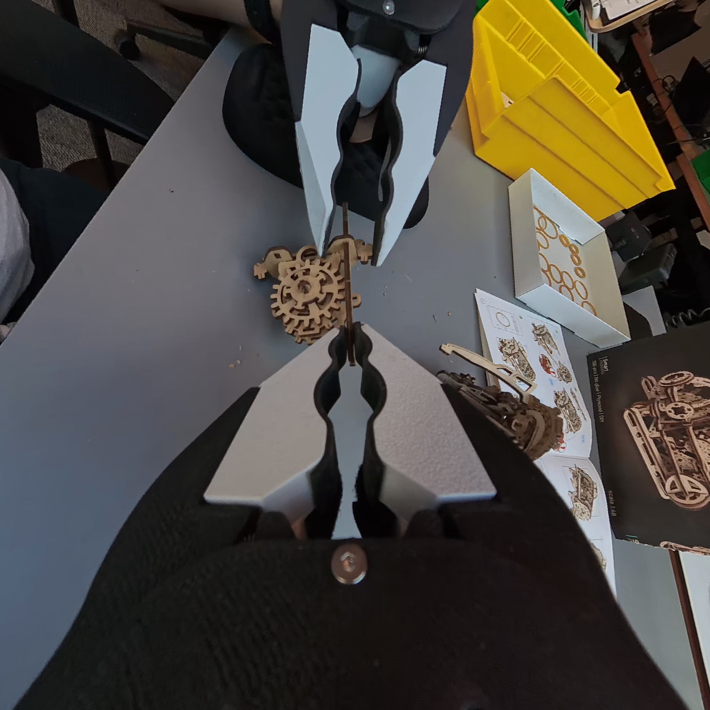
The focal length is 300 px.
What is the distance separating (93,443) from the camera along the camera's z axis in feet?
0.441

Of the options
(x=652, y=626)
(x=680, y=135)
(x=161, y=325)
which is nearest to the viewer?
(x=161, y=325)

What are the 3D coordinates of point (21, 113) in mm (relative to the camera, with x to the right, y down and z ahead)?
(-370, -268, 331)

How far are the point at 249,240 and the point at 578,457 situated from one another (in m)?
0.358

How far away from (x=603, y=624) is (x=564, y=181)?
528mm

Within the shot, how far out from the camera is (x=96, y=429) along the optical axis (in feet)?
0.448

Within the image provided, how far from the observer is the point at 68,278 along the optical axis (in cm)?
14.8

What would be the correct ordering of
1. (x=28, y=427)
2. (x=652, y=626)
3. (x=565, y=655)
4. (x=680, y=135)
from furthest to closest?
1. (x=680, y=135)
2. (x=652, y=626)
3. (x=28, y=427)
4. (x=565, y=655)

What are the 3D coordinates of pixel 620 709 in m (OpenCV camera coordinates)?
(0.033, 0.043, 0.037)

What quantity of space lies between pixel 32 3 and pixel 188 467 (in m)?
0.482

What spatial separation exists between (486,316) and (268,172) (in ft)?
0.747

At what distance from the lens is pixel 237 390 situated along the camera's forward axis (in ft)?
0.557

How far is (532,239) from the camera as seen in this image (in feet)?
1.103

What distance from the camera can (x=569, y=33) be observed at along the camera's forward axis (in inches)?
16.34

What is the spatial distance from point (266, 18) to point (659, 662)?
23.71 inches

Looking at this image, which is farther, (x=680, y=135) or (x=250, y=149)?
(x=680, y=135)

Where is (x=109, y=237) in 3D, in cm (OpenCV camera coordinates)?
(-13.3, -6.4, 16.2)

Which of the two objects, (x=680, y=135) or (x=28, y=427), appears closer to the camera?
(x=28, y=427)

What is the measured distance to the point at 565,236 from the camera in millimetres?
441

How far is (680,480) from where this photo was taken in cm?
25.8

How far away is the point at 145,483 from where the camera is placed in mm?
139

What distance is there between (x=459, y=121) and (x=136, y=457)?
50.6cm
